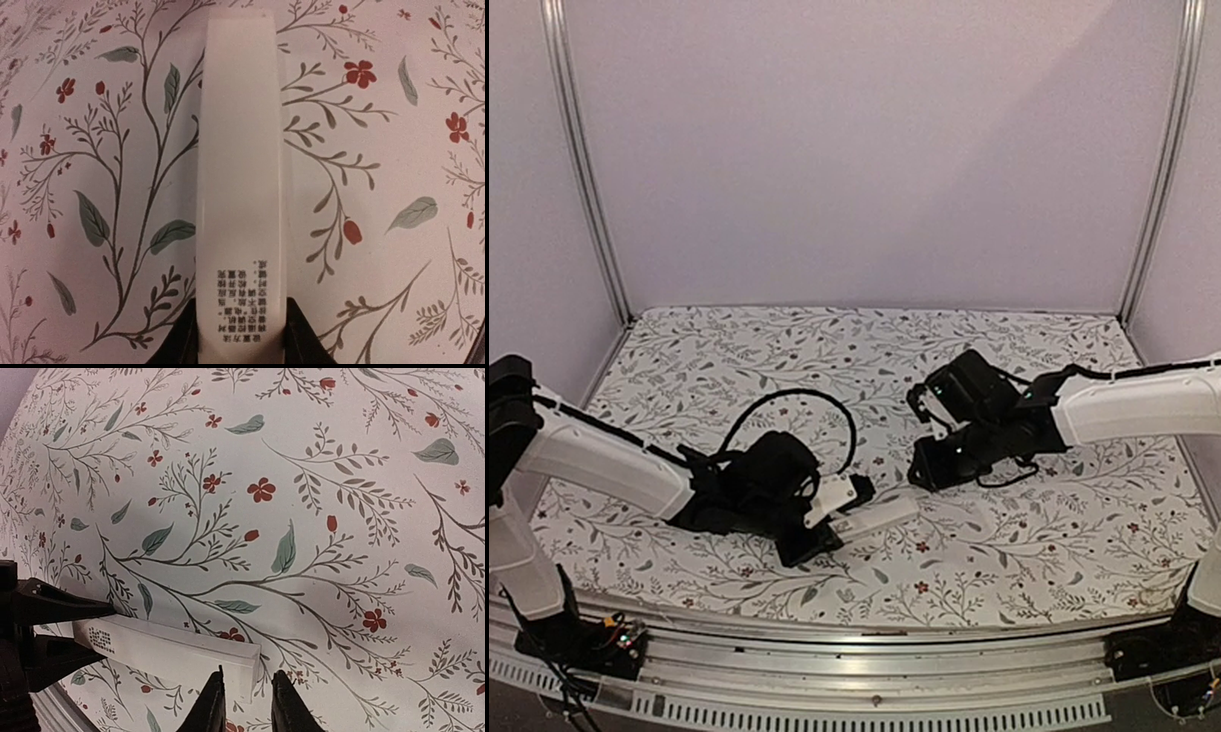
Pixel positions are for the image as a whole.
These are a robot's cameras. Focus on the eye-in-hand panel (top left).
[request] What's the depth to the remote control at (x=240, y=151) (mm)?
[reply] 82
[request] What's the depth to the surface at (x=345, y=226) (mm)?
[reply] 100
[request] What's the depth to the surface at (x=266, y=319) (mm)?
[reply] 71
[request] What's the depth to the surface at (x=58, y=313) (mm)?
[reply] 102
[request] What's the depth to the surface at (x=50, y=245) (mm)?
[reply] 109
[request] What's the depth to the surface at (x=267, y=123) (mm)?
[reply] 84
